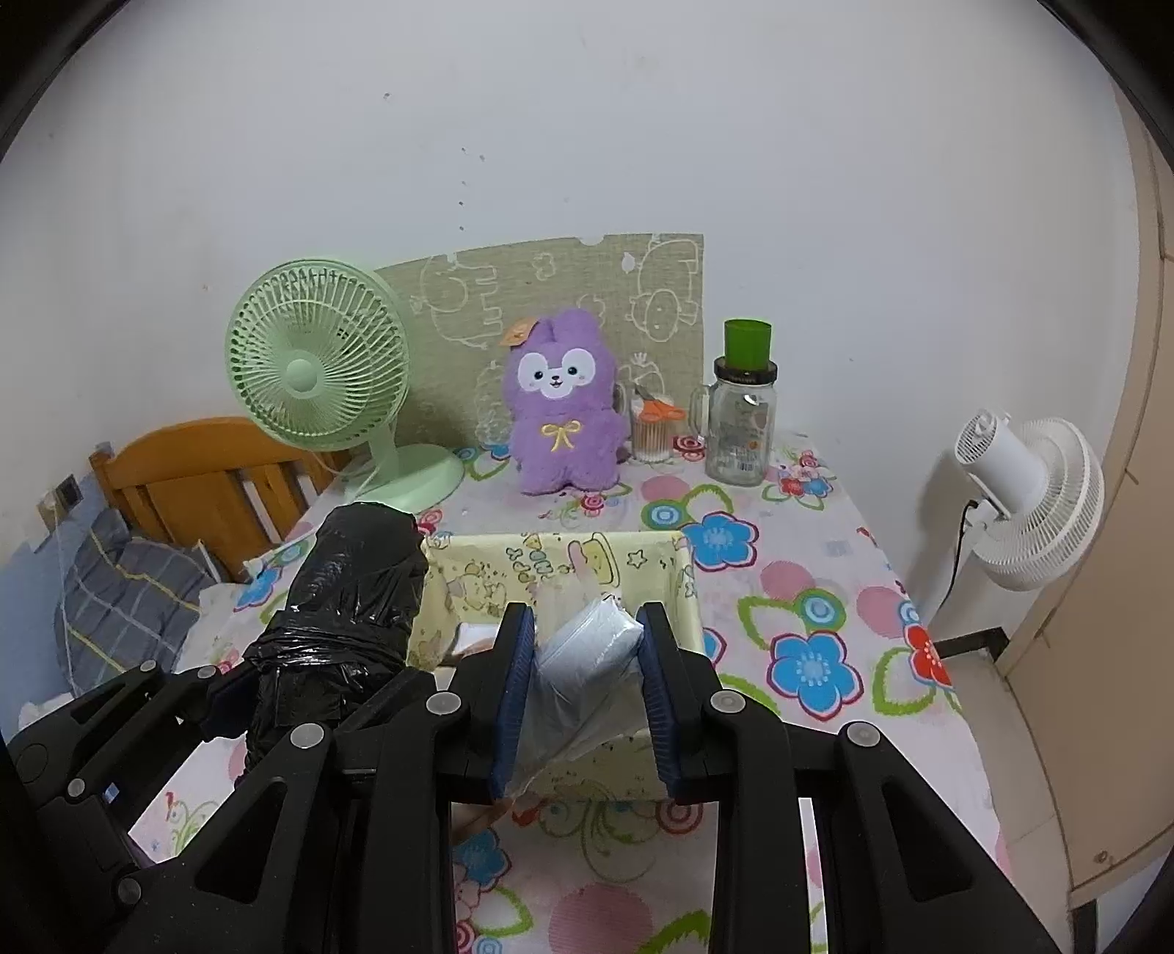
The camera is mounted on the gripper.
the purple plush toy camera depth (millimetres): 503
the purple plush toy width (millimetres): 121
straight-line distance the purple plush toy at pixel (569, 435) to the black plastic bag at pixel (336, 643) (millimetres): 414
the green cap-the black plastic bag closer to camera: black plastic bag
